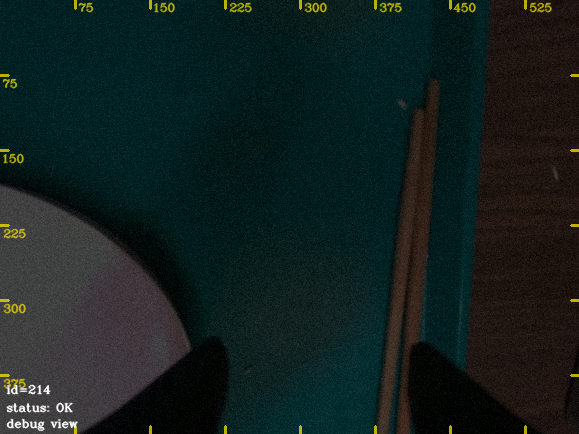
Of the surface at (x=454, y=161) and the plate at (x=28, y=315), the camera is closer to the surface at (x=454, y=161).
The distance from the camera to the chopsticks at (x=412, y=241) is 179 millimetres.
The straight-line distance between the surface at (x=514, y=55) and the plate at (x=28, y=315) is 241 millimetres.
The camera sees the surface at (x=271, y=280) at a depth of 188 millimetres.
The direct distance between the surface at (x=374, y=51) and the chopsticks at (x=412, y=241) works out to 84 millimetres.
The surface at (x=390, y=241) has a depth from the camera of 181 millimetres.
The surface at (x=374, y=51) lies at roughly 153 millimetres from the camera.
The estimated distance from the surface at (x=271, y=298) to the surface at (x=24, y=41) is 143 millimetres.
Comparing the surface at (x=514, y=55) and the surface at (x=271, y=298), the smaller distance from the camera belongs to the surface at (x=514, y=55).
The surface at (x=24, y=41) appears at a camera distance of 153 millimetres.
